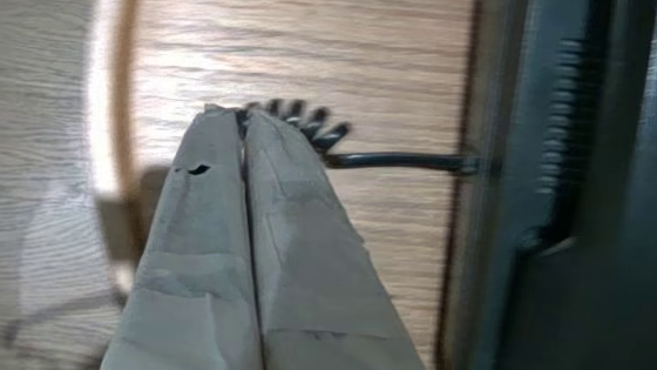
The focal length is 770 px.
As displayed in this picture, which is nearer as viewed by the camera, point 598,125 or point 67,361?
point 598,125

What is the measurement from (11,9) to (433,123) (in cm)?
69.3

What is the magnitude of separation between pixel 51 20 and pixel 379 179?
67.1 cm

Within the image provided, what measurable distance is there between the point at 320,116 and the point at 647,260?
0.116 meters

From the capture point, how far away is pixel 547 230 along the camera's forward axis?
277 mm

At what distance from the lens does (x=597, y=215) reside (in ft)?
0.838

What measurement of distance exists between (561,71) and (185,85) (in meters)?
0.132

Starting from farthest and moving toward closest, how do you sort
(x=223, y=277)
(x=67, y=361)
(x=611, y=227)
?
(x=67, y=361) > (x=611, y=227) > (x=223, y=277)

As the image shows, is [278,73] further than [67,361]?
No

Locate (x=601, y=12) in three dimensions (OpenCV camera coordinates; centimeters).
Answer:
(8.6, -5.6, 26.7)

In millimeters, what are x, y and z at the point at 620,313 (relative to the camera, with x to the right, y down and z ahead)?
(89, 40, 260)

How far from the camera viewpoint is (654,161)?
0.818ft

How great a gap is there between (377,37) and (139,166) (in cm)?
10.7

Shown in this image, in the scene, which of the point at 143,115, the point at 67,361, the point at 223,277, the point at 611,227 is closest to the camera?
the point at 223,277

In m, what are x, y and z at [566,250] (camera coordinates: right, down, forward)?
(0.074, 0.021, 0.263)

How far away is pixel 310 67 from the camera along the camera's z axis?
0.300 metres

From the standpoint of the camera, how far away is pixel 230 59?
0.958 feet

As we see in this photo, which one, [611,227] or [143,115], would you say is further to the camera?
[143,115]

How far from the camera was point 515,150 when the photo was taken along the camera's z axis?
27.5 cm

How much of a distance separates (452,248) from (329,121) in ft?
0.230

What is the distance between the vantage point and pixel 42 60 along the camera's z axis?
0.846m

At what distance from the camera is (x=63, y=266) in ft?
2.800

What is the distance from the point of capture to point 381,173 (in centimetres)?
30.7
